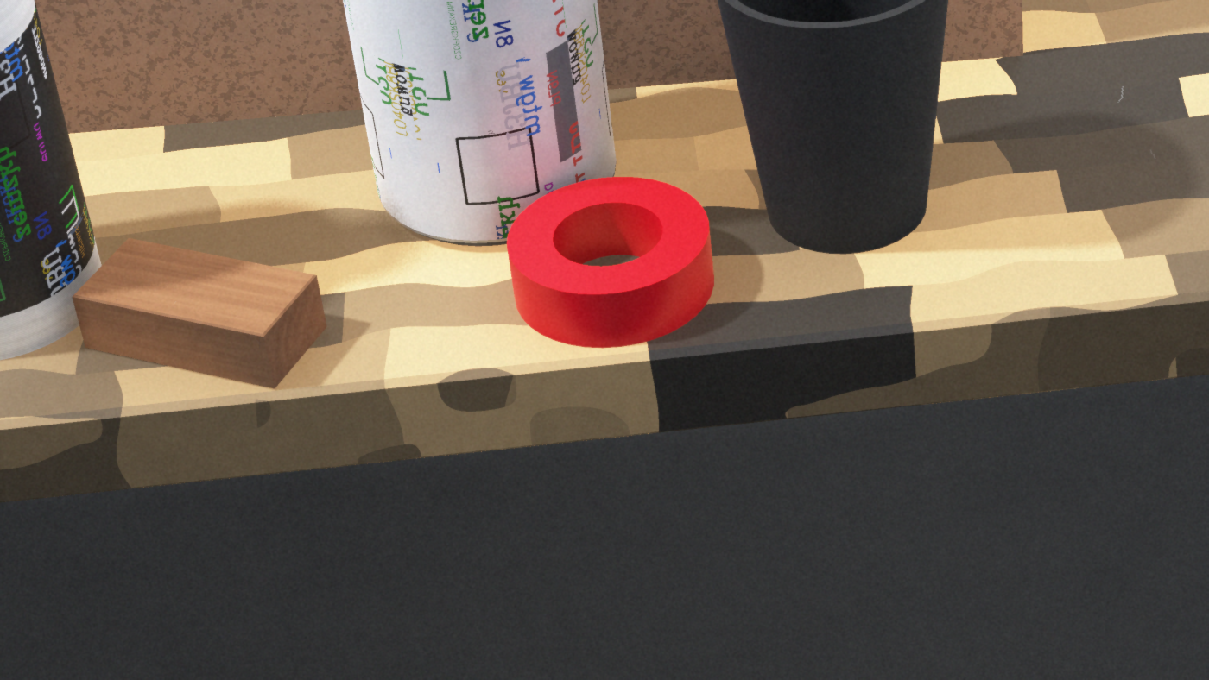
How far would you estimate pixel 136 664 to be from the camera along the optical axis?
169.4 cm

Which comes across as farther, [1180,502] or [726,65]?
[1180,502]

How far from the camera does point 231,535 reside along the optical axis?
5.836ft

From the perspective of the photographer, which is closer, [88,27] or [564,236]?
[564,236]

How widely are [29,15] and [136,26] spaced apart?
0.365 feet

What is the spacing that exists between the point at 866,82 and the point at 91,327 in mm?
235

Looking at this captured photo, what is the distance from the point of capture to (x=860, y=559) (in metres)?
1.703

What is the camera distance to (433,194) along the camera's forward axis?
0.866m

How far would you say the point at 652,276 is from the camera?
825mm

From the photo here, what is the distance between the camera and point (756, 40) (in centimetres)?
81.2

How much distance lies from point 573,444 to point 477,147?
971mm

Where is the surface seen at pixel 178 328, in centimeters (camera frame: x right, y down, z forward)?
(-12.2, -0.3, 83.4)

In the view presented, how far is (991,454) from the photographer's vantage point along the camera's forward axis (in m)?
1.766

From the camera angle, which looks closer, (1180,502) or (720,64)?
(720,64)

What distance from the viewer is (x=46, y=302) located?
854 millimetres

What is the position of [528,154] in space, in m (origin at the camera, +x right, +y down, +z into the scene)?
(-0.022, -0.054, 0.857)

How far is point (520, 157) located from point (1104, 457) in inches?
37.86
